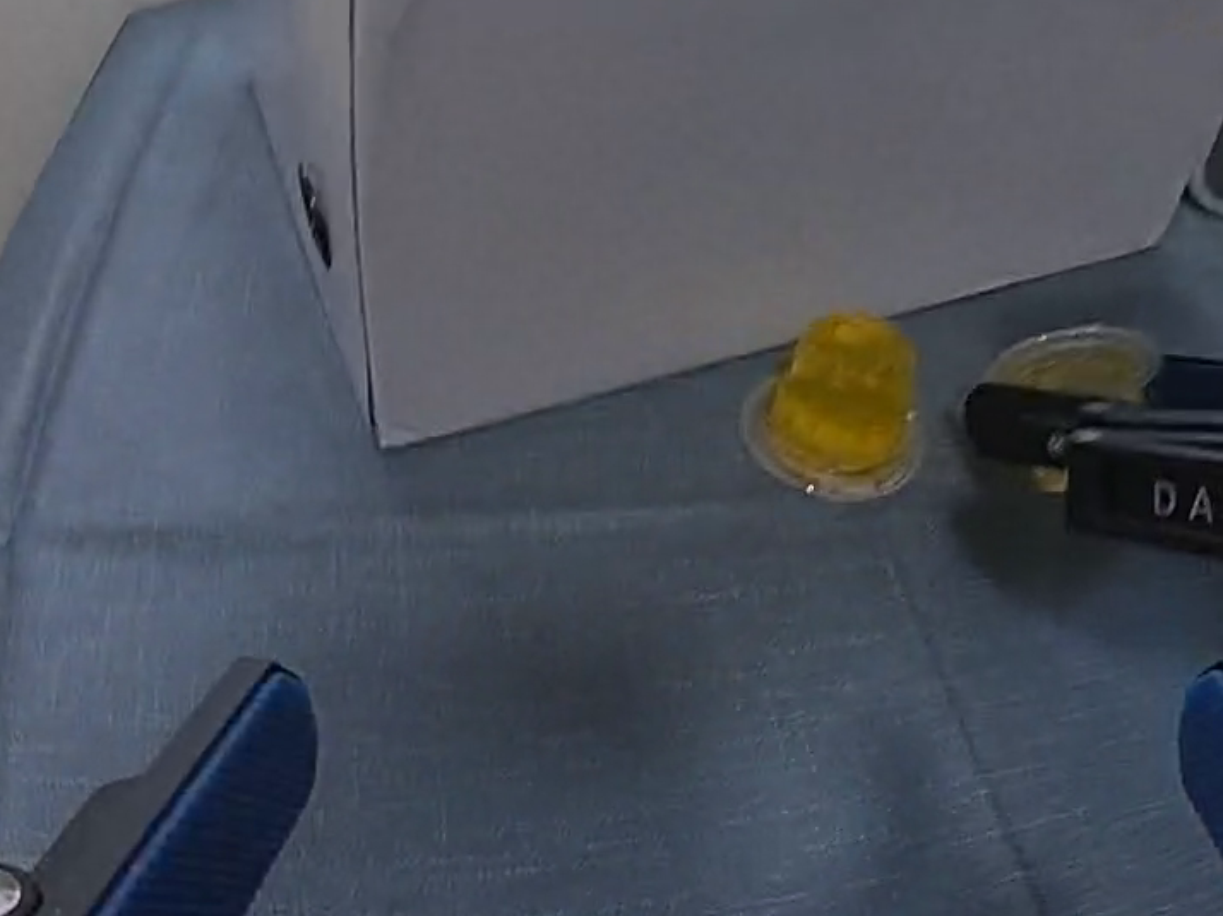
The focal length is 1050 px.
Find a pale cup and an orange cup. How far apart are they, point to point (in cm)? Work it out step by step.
Pale cup: at (1076, 356), depth ≈ 25.0 cm
Orange cup: at (840, 399), depth ≈ 25.0 cm
Difference across the image ≈ 5.9 cm
Depth difference = 25.0 - 25.0 = 0.0 cm
Total distance = √(difference across the image² + depth difference²) = √(5.9² + 0.0²) = 5.9 cm
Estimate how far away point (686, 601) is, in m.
0.227
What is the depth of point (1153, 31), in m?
0.287
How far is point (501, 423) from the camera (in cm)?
25.5
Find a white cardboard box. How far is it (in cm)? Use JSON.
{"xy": [776, 134], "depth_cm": 23.8}
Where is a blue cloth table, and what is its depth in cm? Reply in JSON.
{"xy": [639, 805], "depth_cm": 18.9}
